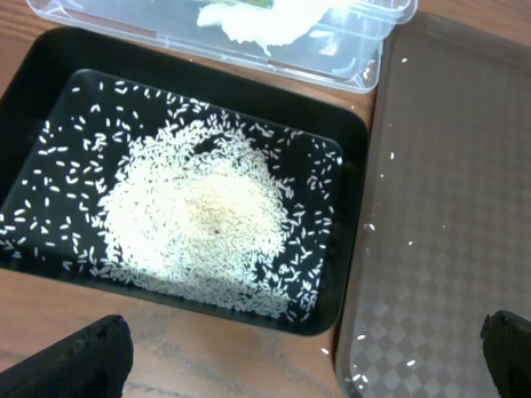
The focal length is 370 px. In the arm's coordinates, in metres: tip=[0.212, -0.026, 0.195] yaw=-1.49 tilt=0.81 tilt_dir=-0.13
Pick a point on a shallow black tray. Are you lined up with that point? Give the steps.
Shallow black tray: at (69, 50)
Where the gripper would land if it went straight down: (242, 329)
Error right in the picture: about -0.156 m
Error up in the picture: about 0.212 m
Picture right, in the arm's axes = (cos(yaw), sin(yaw)) = (cos(-1.49), sin(-1.49)) = (0.081, -0.997)
Picture up, in the arm's axes = (-sin(yaw), cos(yaw)) = (0.997, 0.081)
Move = error right * picture right + error up * picture up = -0.156 * (0.081, -0.997) + 0.212 * (0.997, 0.081) = (0.199, 0.173) m
Target = tip + move = (0.212, -0.026) + (0.199, 0.173) = (0.411, 0.147) m
Distance to move = sqrt(0.199^2 + 0.173^2) = 0.264 m
Lined up (within 0.02 m)? 0.264 >= 0.02, so no
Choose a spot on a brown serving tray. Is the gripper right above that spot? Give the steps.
Brown serving tray: at (499, 223)
Where the gripper would land if it went straight down: (242, 329)
Error right in the picture: about 0.240 m
Error up in the picture: about 0.100 m
Picture right, in the arm's axes = (cos(yaw), sin(yaw)) = (cos(-1.49), sin(-1.49)) = (0.081, -0.997)
Picture up, in the arm's axes = (-sin(yaw), cos(yaw)) = (0.997, 0.081)
Move = error right * picture right + error up * picture up = 0.240 * (0.081, -0.997) + 0.100 * (0.997, 0.081) = (0.119, -0.231) m
Target = tip + move = (0.212, -0.026) + (0.119, -0.231) = (0.331, -0.257) m
Distance to move = sqrt(0.119^2 + (-0.231)^2) = 0.260 m
Lined up (within 0.02 m)? 0.260 >= 0.02, so no
